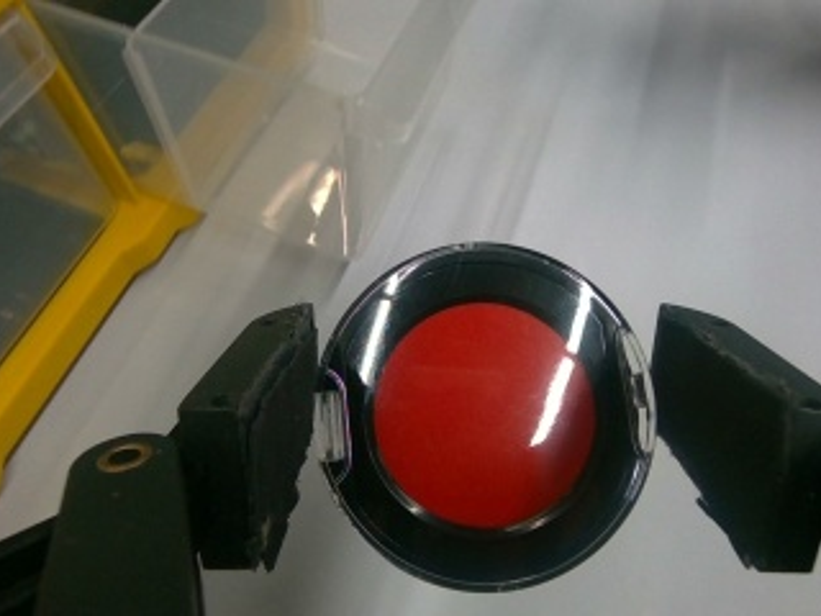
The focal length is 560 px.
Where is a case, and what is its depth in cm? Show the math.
Location: (483, 411)
Edge pixels: (319, 417), (652, 417)
Size in the image = 652 - 319 = 333 px
Real size ≈ 5.1 cm
Distance from the camera = focal length × real size / size in the image = 560 × 5.1 / 333 = 8.6 cm
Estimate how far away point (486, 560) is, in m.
0.081
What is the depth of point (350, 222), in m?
0.192
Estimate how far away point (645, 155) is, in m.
0.287
